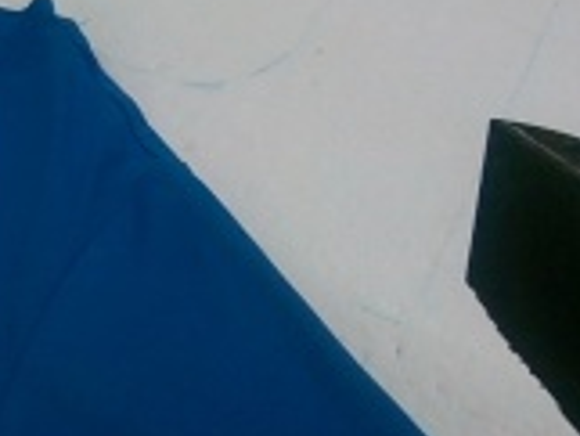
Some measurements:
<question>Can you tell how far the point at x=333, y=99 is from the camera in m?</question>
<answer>About 0.259 m</answer>
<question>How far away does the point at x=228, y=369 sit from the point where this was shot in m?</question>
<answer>About 0.192 m</answer>
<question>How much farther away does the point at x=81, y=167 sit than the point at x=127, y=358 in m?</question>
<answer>About 0.031 m</answer>
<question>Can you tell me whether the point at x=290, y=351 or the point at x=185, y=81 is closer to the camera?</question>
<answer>The point at x=290, y=351</answer>
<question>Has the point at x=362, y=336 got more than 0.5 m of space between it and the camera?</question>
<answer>No</answer>
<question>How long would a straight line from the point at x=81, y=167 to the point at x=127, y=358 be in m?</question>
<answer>About 0.062 m</answer>
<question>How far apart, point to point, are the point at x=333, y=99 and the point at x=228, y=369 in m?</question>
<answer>About 0.104 m</answer>
